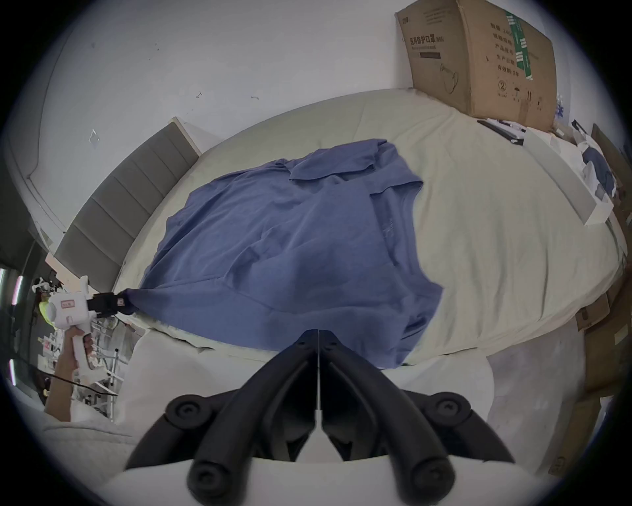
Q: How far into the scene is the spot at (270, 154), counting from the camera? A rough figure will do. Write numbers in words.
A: Fifty centimetres
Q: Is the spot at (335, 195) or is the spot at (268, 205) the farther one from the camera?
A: The spot at (268, 205)
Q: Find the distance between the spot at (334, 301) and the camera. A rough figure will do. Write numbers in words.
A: Nineteen centimetres
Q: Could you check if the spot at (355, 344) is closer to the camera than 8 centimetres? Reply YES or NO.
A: NO
